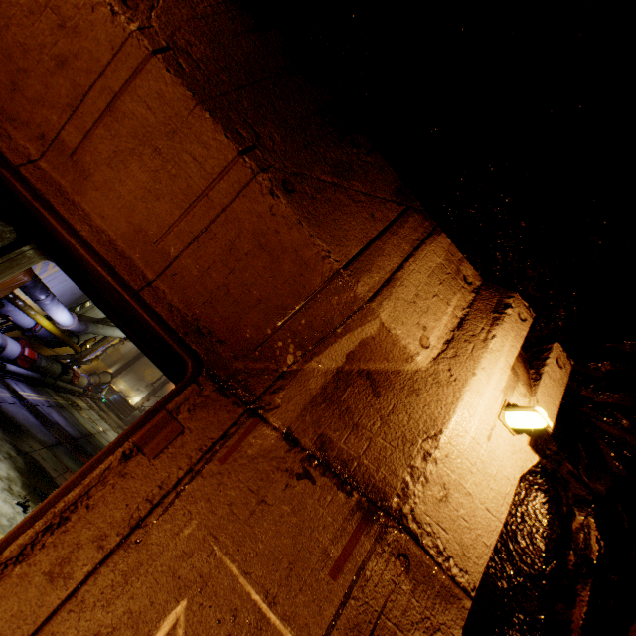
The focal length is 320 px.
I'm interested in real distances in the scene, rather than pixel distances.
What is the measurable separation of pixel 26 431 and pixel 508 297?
10028mm

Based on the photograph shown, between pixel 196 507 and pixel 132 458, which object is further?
pixel 132 458

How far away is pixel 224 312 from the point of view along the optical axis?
1765 millimetres

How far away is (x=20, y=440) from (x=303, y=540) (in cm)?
848

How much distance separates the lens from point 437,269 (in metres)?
1.97

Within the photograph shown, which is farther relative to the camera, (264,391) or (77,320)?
(77,320)

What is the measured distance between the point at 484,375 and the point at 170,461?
1641 millimetres

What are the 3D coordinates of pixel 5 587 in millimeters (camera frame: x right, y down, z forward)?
(-1195, 1032, 1216)

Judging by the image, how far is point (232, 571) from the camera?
1.20m

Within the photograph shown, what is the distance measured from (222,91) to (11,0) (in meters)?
1.05

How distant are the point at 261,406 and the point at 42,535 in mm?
1007

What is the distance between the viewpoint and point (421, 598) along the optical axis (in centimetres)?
123

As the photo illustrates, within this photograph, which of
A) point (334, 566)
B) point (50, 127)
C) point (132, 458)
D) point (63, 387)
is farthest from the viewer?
point (63, 387)

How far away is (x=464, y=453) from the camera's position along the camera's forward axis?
4.95ft

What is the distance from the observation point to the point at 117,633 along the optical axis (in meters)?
1.11

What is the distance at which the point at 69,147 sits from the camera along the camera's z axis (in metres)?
1.65

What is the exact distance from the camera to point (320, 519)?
1.29m

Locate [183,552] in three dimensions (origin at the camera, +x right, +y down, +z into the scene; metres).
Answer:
(-0.53, 0.92, 1.25)

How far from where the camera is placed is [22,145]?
1.66 metres

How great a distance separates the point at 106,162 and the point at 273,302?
1.12 m

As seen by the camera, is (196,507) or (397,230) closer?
(196,507)

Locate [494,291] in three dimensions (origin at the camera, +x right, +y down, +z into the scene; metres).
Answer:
(1.14, -0.17, 2.06)

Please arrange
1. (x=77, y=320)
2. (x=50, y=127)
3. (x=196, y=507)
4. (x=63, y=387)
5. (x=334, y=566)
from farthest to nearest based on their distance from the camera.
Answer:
1. (x=63, y=387)
2. (x=77, y=320)
3. (x=50, y=127)
4. (x=196, y=507)
5. (x=334, y=566)
